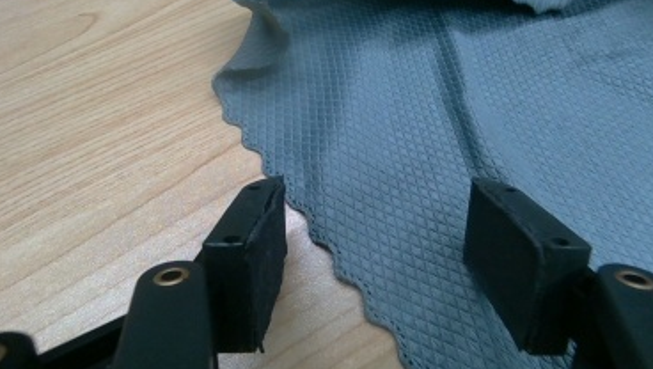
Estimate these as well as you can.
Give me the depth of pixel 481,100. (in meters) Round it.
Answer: It's about 0.14 meters away.
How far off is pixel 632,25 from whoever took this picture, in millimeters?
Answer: Looks like 155 millimeters.
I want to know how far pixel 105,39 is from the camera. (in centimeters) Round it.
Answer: That's 16 centimeters.
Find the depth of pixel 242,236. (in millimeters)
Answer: Pixel 242,236 sits about 70 millimeters away.
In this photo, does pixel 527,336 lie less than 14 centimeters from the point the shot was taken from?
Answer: yes
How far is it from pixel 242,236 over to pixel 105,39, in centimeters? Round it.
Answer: I'd say 13 centimeters.
